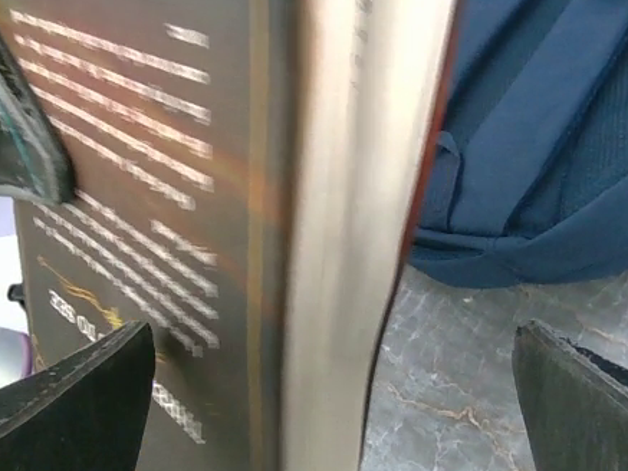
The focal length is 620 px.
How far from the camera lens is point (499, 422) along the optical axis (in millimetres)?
360

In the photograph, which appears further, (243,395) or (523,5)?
(523,5)

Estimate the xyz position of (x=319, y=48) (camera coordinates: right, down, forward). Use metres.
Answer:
(0.001, -0.030, 0.101)

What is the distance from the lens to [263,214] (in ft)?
0.374

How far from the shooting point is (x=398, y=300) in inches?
17.76

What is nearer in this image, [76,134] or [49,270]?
[76,134]

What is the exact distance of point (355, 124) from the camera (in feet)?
0.345

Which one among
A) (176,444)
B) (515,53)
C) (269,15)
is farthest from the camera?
(515,53)

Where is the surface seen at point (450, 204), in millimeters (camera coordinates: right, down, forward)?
(82, -18, 369)

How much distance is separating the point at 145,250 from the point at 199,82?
0.158 ft

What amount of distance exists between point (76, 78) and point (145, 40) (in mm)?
36

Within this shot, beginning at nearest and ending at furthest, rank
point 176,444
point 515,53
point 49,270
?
1. point 176,444
2. point 49,270
3. point 515,53

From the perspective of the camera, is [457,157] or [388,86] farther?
[457,157]

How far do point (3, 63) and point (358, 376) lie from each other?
0.134m

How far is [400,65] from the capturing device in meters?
0.102

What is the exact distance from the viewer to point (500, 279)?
1.208 feet

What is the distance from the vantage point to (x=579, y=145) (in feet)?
1.163

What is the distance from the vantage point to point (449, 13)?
0.100m

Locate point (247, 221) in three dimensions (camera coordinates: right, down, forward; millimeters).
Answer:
(-12, -2, 118)

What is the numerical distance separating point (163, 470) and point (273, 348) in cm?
7.2

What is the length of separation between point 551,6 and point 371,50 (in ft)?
1.345

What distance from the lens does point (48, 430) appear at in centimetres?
9.4

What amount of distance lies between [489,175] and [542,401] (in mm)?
254
